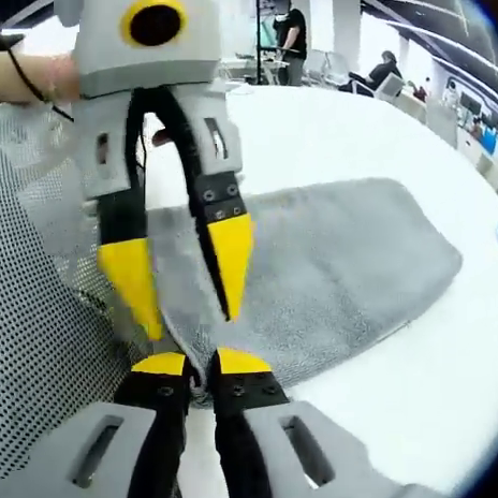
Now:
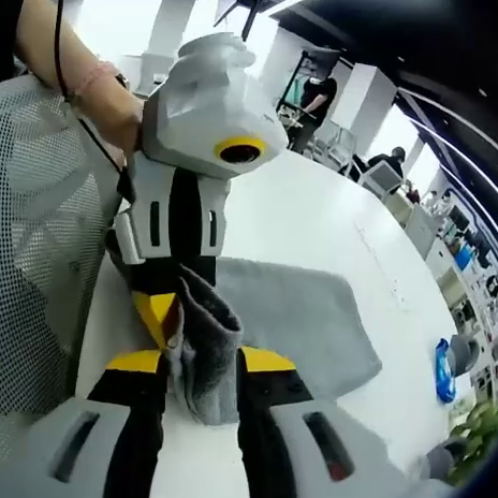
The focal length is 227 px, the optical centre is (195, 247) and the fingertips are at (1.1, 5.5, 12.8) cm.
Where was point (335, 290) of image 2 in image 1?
[389, 192]
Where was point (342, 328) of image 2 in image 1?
[409, 229]
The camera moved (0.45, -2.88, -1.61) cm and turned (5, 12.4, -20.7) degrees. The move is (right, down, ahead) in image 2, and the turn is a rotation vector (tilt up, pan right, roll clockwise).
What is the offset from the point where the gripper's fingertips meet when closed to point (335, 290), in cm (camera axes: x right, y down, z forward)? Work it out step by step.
In image 1: (389, 192)
Lens distortion: too large to triangulate
Depth ≈ 29.9 cm
Right of the camera ≈ 21.7 cm
Down from the camera ≈ 6.7 cm
Offset = (right, down, depth) - fingertips = (21.7, 6.7, 29.9) - (1.1, 5.5, 12.8) = (20.6, 1.2, 17.1) cm
Would closing now pinch that exact spot? no
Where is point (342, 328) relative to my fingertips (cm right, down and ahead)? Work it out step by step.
In image 1: (409, 229)
Lens distortion: too large to triangulate
Depth ≈ 24.9 cm
Right of the camera ≈ 20.3 cm
Down from the camera ≈ 11.2 cm
Offset = (right, down, depth) - fingertips = (20.3, 11.2, 24.9) - (1.1, 5.5, 12.8) = (19.2, 5.7, 12.1) cm
Would closing now pinch that exact spot? no
